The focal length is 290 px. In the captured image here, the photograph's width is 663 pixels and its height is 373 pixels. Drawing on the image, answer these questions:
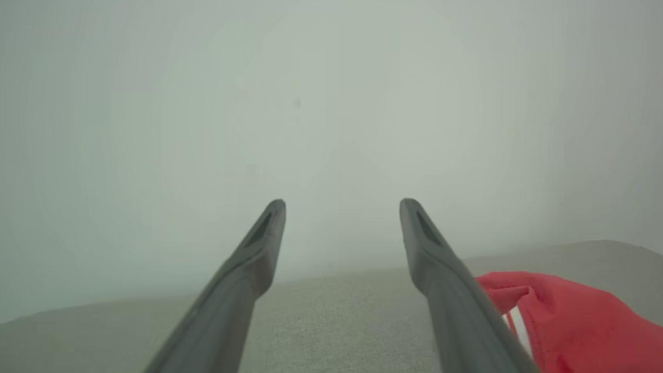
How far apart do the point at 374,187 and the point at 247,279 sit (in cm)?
49.2

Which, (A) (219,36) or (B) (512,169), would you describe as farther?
(B) (512,169)

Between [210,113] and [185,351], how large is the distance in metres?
0.478

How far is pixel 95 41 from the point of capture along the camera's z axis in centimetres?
42.5

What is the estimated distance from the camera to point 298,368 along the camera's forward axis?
26.4cm

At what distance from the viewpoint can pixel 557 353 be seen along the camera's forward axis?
19.8 cm

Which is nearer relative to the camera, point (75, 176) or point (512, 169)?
point (75, 176)

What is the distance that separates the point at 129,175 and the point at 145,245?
0.417ft

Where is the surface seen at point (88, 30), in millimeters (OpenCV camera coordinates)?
(-359, -232, 420)

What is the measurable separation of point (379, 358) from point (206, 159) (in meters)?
0.405

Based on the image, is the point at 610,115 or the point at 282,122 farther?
the point at 610,115

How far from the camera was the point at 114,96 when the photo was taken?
44.6 cm

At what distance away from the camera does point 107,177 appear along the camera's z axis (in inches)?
18.54

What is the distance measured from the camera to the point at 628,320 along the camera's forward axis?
0.681ft

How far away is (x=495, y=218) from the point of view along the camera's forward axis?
0.622m

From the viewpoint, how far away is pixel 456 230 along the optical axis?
611 millimetres

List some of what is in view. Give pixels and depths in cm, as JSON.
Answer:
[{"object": "garment", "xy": [597, 340], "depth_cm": 20.1}]

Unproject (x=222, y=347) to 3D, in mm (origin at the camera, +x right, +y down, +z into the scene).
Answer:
(-24, 36, 61)
